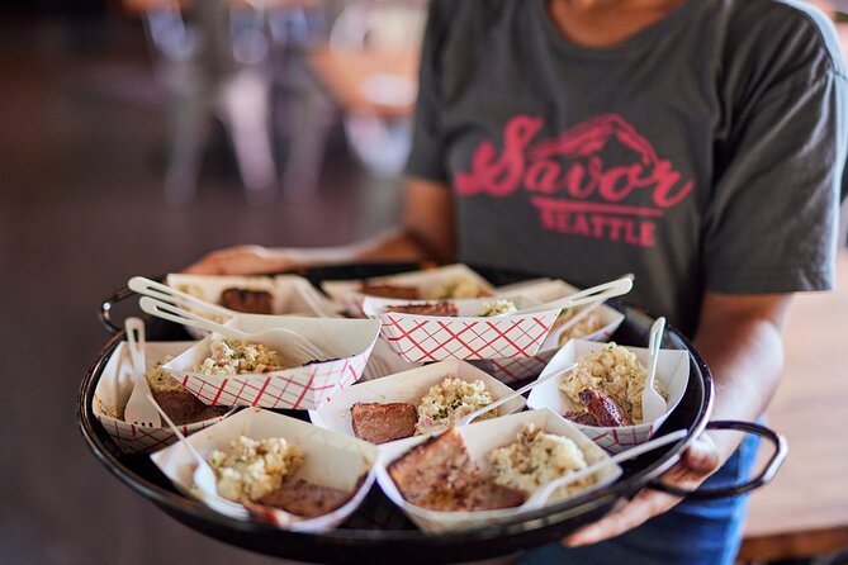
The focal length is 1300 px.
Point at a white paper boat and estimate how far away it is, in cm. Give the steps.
Pixel: (478, 452)
Opposite edges: (384, 490), (595, 445)
Apparent size = √((595 - 384)² + (490 - 445)²) = 216 px
Actual size ≈ 12.9 cm
Distance from the camera = focal length · actual size / apparent size = 1300 · 12.9 / 216 = 77.6 cm
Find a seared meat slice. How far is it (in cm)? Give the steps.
Pixel: (448, 478)
Opposite edges: (396, 460), (521, 502)
Apparent size = √((521 - 396)² + (502 - 460)²) = 132 px
Actual size ≈ 7.7 cm
Distance from the camera = focal length · actual size / apparent size = 1300 · 7.7 / 132 = 75.8 cm
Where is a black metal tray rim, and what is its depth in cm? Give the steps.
Pixel: (443, 537)
Opposite edges: (93, 451), (676, 461)
Apparent size = √((676 - 93)² + (461 - 451)²) = 583 px
Actual size ≈ 32.4 cm
Distance from the camera = focal length · actual size / apparent size = 1300 · 32.4 / 583 = 72.2 cm
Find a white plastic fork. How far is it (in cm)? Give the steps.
Pixel: (227, 331)
Opposite edges: (138, 303), (326, 355)
Apparent size = √((326 - 138)² + (355 - 303)²) = 195 px
Actual size ≈ 12.9 cm
Distance from the camera = focal length · actual size / apparent size = 1300 · 12.9 / 195 = 86.0 cm
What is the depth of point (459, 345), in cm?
84.7
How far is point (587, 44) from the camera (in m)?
1.036
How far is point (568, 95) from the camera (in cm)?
104.0
